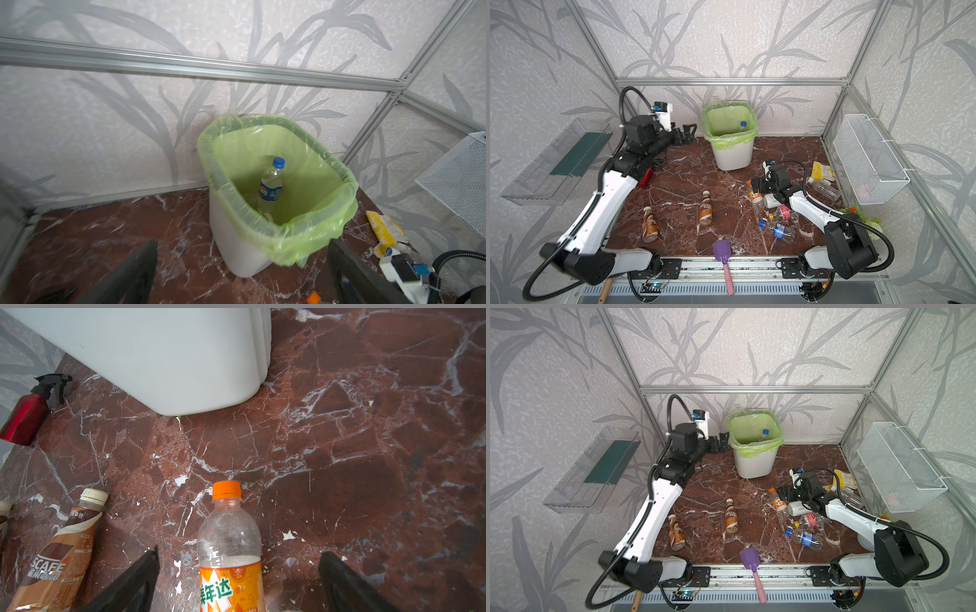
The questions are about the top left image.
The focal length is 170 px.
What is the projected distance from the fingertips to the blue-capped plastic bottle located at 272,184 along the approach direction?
Around 11.3 inches.
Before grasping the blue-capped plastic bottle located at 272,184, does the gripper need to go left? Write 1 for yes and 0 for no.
0
